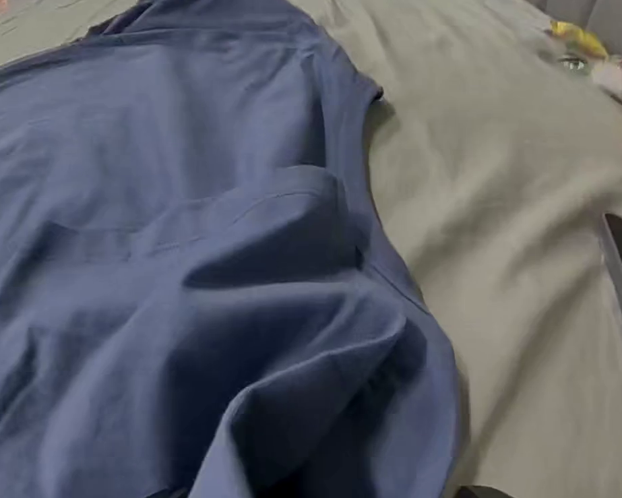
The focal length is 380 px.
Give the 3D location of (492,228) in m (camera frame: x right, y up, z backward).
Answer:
(0.098, 0.014, -0.193)

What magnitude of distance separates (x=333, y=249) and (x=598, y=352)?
0.14 metres

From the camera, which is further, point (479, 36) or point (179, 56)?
point (479, 36)

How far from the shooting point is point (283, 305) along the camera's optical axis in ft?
0.45

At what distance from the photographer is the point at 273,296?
0.456ft

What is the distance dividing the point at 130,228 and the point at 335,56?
0.688 ft

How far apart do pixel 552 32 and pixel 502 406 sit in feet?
2.31

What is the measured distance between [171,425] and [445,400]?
0.330 ft

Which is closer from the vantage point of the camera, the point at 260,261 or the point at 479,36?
the point at 260,261

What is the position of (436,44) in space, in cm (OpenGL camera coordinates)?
(13.1, 23.1, -37.4)

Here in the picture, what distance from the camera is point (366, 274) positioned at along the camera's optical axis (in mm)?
162

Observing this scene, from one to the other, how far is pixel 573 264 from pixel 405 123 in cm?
14.1

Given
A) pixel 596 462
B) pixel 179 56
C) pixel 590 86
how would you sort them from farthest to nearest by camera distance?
pixel 590 86, pixel 179 56, pixel 596 462

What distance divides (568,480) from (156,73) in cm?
37.3

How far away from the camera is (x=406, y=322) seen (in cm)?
14.6

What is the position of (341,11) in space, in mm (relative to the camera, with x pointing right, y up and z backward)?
(33, 297, -423)

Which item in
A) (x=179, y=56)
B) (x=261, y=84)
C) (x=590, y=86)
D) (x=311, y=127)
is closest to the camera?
(x=311, y=127)

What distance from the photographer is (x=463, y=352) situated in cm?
14.4

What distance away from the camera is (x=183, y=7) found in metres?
0.35

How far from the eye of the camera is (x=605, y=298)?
0.17m

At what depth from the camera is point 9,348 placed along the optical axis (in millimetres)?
130

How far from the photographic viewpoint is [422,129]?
0.25 metres

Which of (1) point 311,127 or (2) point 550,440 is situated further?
(1) point 311,127
